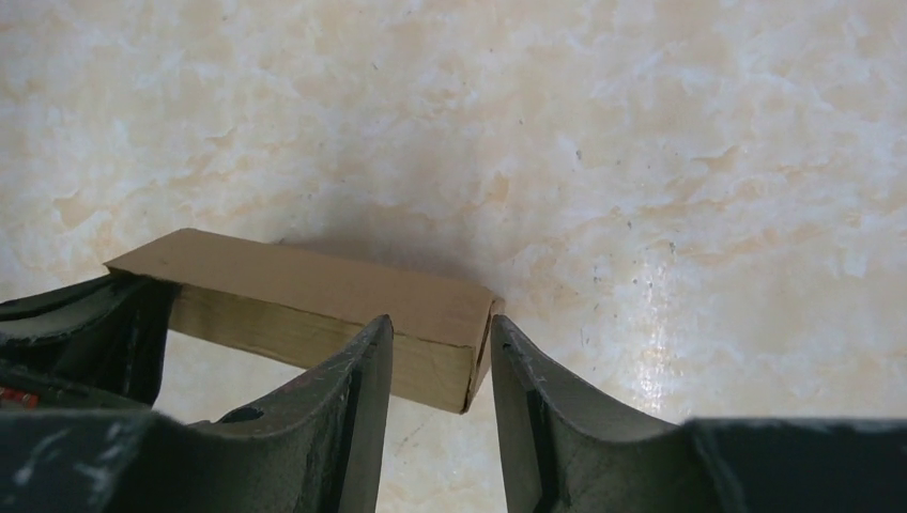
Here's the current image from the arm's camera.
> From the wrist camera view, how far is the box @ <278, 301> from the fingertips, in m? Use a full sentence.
The distance from the fingertips to the box @ <278, 301> is 0.095 m.
